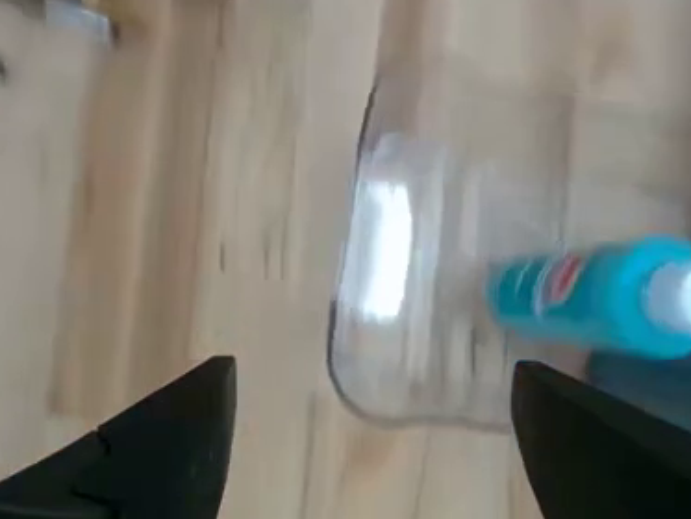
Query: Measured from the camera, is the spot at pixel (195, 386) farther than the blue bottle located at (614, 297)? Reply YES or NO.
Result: NO
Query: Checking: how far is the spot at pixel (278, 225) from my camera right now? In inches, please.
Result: 14.7 in from the camera.
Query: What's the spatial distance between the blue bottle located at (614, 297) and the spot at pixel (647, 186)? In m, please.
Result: Approximately 0.191 m.
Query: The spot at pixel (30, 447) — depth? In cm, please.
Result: Looks like 34.4 cm.
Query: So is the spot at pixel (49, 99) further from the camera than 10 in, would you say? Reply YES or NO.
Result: YES
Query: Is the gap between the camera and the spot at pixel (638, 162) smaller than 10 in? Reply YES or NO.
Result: NO
